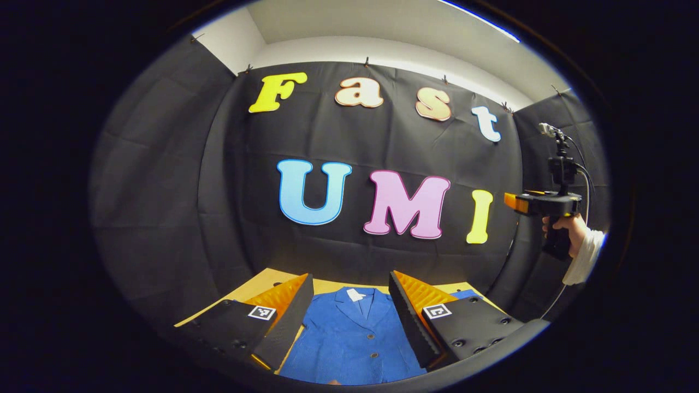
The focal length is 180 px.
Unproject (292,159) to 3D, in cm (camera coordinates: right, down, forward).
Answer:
(-25.7, -22.0, 73.7)

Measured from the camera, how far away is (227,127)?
2.359 feet

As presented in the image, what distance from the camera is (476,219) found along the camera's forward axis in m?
0.701

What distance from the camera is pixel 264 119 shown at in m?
0.708

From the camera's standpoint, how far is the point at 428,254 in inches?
29.67

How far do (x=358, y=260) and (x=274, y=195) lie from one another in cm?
53.0

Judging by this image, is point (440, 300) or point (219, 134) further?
point (219, 134)

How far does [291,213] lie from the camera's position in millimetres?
760

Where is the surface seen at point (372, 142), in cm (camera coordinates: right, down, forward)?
(9.7, -29.7, 71.6)

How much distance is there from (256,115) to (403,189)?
2.765ft

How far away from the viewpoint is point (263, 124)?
71.1 cm

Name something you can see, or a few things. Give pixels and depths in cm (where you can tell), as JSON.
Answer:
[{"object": "blue button-front jacket", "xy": [349, 341]}, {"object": "white sleeve", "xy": [581, 254]}, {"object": "wooden table", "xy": [261, 278], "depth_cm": 70.7}]

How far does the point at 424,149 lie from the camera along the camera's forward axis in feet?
2.280

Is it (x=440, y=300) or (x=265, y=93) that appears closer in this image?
(x=440, y=300)

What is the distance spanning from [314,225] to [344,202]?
0.601ft

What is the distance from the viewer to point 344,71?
69.8 cm

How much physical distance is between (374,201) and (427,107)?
0.602m

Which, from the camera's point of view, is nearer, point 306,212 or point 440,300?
point 440,300
